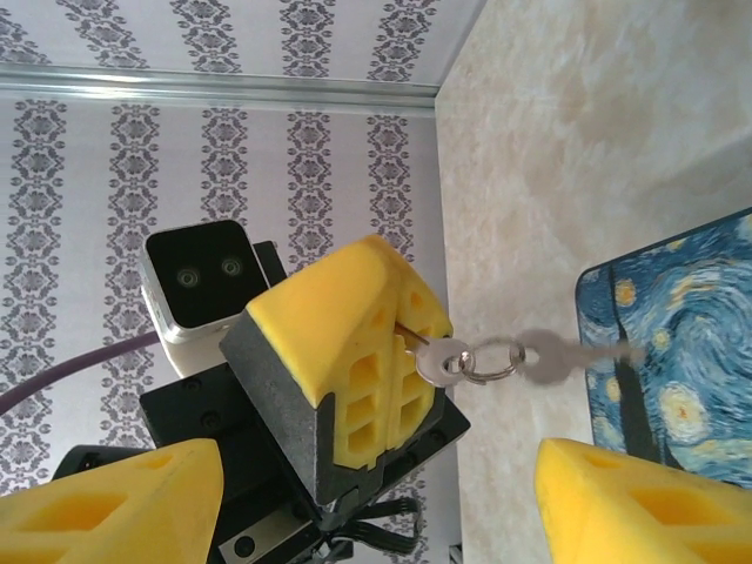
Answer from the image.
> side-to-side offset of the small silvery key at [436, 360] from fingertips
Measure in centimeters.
1.4 right
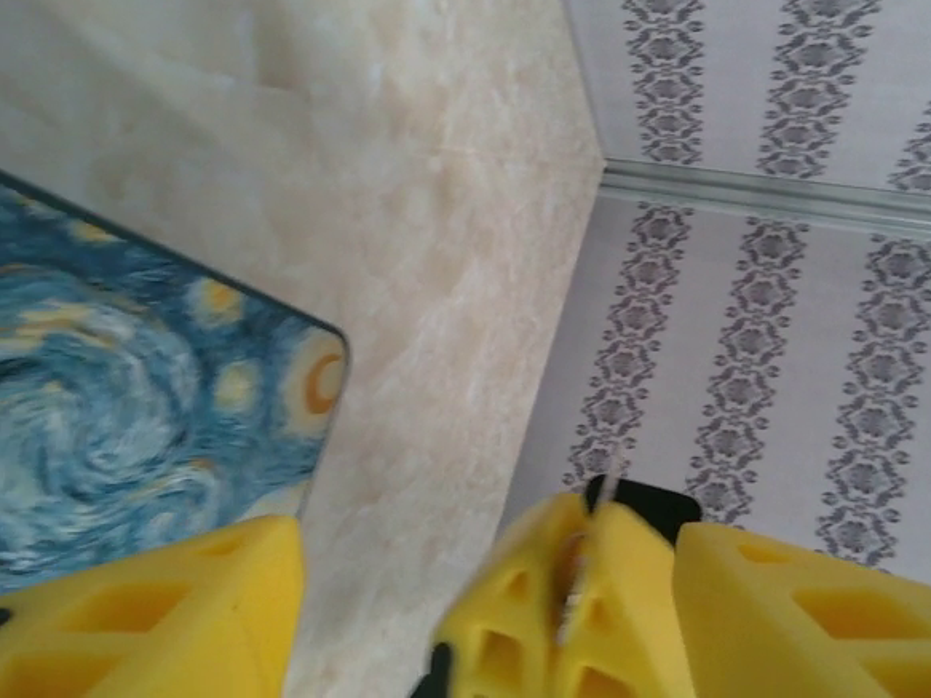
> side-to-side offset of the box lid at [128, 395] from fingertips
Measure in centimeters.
7.7 left
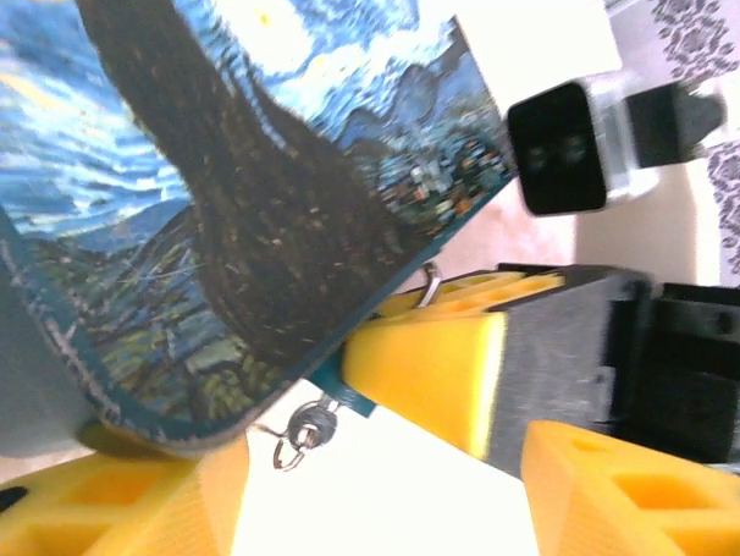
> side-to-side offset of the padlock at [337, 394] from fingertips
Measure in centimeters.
1.2 left
